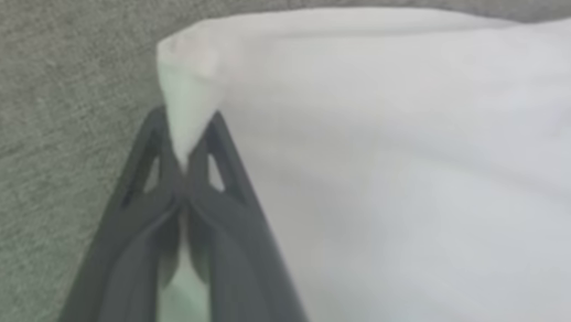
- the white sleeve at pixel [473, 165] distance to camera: 126 mm
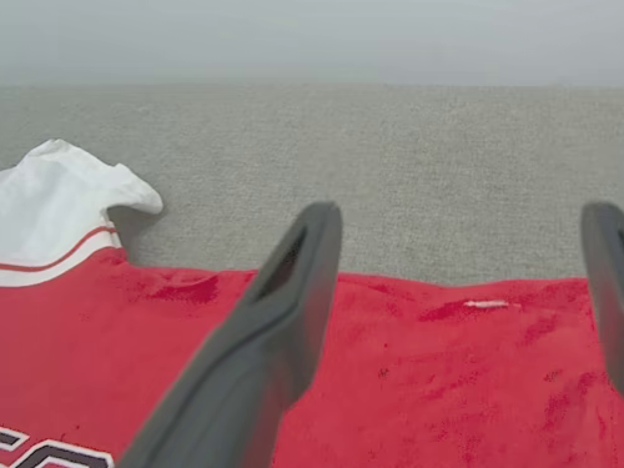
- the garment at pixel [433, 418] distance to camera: 251 mm
